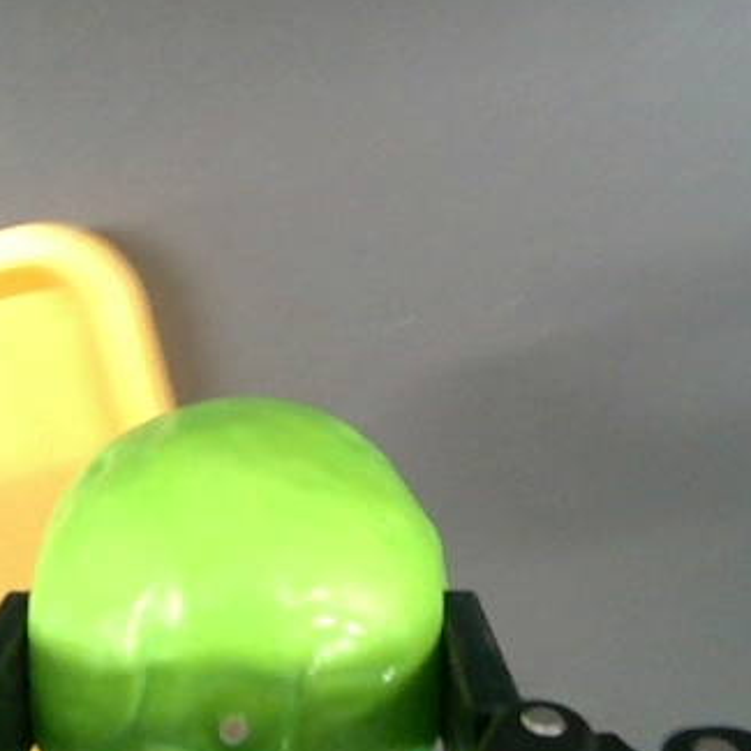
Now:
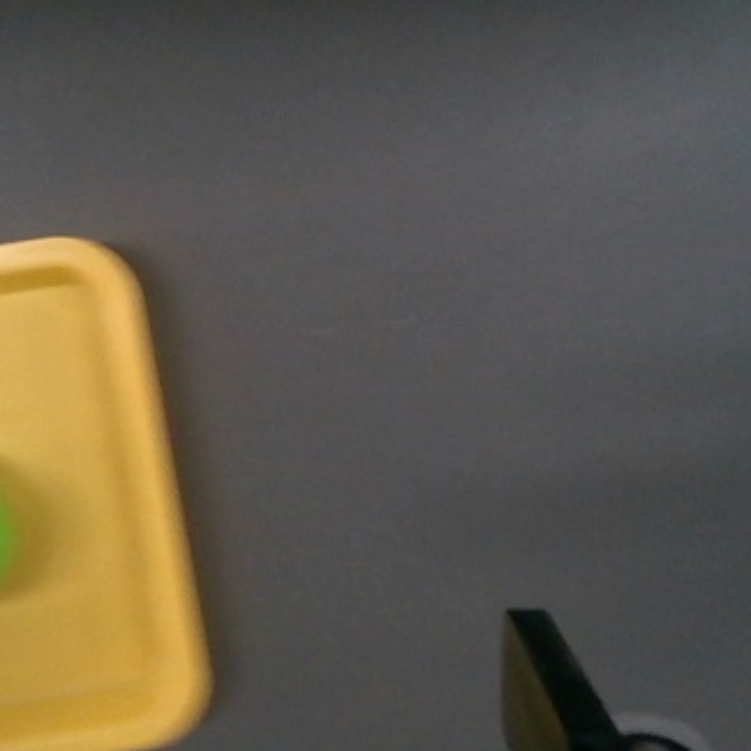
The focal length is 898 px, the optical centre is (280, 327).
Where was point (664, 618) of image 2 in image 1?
out of view
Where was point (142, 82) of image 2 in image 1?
[125, 5]
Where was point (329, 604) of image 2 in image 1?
hidden
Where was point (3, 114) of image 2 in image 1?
out of view
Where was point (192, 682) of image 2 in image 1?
out of view
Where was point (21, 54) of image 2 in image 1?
out of view
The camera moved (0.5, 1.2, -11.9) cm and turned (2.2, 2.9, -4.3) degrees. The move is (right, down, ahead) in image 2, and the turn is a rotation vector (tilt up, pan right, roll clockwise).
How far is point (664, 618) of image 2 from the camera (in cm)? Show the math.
Same point in image 1: out of view, so can't triangulate
Estimated depth ~ 48.8 cm
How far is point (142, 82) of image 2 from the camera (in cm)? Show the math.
Same point in image 1: (125, 5)
Lens distortion: small
With the camera's turn undone = (125, 5) rotated by (-2.2, -2.9, 4.3) degrees = (103, 28)
Disparity in y = 28 - 82 = -54 px
Pixels from centre = 28 - 327 = -299 px
Depth = (focal length * move down - pixels from centre * move ahead) / disparity = (898 * 1.2 - (-299) * (-11.9)) / (-54) = (1077.6 - 3558.1) / (-54) = -2480.5 / (-54) = 45.9 cm
